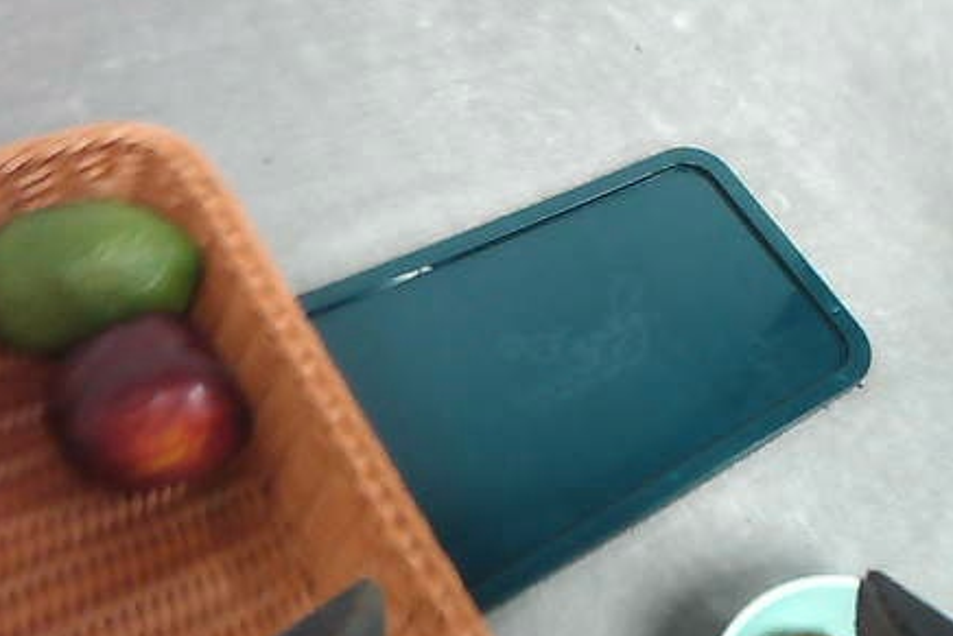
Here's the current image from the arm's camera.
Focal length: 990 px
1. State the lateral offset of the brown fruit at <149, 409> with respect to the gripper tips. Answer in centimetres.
Left by 16.1 cm.
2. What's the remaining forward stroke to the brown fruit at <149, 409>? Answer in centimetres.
20.5 cm.
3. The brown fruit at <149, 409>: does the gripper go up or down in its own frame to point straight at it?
Down.
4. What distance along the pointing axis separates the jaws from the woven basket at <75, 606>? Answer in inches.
7.6 in.
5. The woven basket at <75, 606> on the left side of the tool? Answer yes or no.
Yes.
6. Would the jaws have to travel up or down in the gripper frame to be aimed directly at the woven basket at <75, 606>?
Down.
